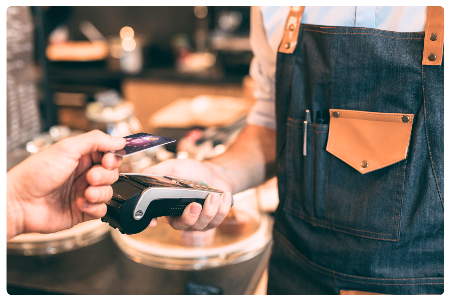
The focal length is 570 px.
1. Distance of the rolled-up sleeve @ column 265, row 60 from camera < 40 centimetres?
No.
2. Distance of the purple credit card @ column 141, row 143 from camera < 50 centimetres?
No.
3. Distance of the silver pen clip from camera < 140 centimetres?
Yes.
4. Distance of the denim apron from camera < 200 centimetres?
Yes.
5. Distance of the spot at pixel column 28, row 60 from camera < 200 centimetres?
Yes.
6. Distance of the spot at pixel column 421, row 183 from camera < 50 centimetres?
No.
